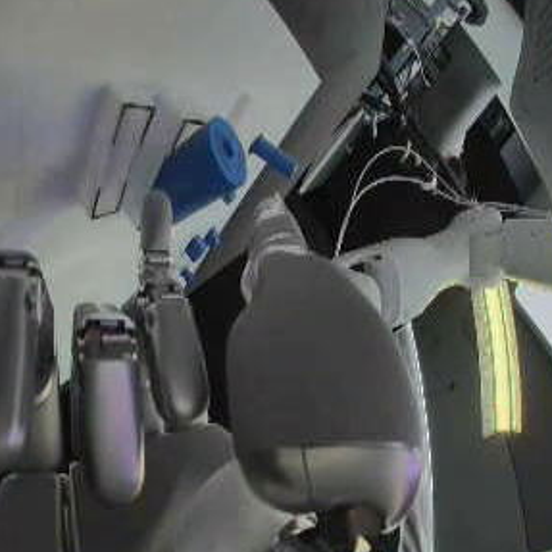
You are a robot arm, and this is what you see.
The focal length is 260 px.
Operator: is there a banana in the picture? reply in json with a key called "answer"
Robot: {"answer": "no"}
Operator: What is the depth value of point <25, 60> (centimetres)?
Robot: 4.4 centimeters
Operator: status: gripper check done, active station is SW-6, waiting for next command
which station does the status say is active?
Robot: station SW-6
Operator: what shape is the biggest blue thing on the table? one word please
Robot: cylinder
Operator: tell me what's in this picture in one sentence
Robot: a grey robot hand is reaching over a pale table with some blue parts on it, with cables and someone's arm with a yellow strip on the sleeve off to the right.
